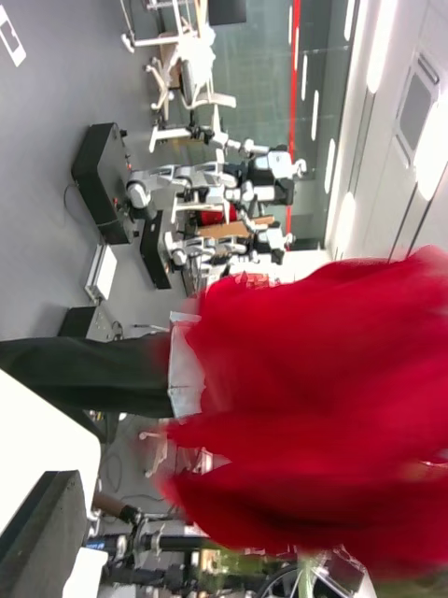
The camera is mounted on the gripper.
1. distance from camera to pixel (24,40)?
Roughly 189 centimeters from the viewpoint.
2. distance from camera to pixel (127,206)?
Roughly 275 centimeters from the viewpoint.
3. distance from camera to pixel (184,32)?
Roughly 376 centimeters from the viewpoint.
